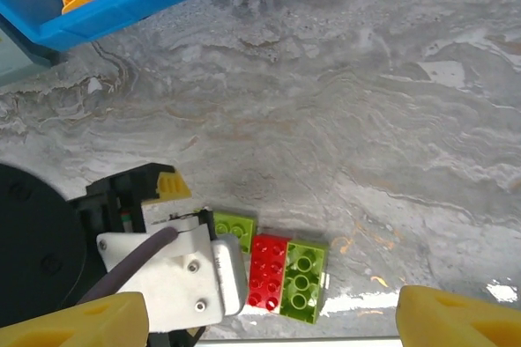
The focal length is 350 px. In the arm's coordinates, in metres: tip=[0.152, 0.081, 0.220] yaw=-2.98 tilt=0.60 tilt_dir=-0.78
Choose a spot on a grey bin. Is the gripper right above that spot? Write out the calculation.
Grey bin: at (16, 59)
Where the gripper would land: (364, 222)
Gap right in the picture ≈ -0.346 m
Gap up in the picture ≈ 0.174 m
Picture right, in the arm's axes = (cos(yaw), sin(yaw)) = (cos(-2.98), sin(-2.98)) = (-0.987, -0.161)
Picture up, in the arm's axes = (-sin(yaw), cos(yaw)) = (0.161, -0.987)
Move = gap right * picture right + gap up * picture up = -0.346 * (-0.987, -0.161) + 0.174 * (0.161, -0.987) = (0.370, -0.116) m
New position = tip + move = (0.152, 0.081) + (0.370, -0.116) = (0.522, -0.035) m
Distance to move = sqrt(0.370^2 + (-0.116)^2) = 0.388 m
Lined up (within 0.02 m)? 0.388 >= 0.02, so no
